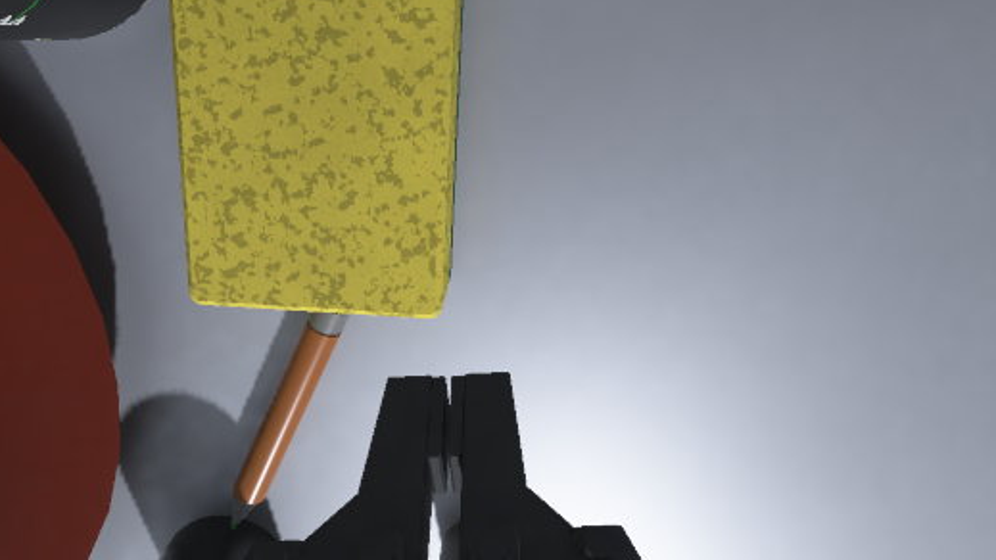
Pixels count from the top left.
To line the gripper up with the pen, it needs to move two inches left.
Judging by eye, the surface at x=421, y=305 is seven inches from the camera.
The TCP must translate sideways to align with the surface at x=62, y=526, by five inches left.
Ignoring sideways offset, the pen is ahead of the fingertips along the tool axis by two inches.
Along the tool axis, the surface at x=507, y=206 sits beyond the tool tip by three inches.
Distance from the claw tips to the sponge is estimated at three inches.
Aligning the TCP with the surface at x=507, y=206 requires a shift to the right.
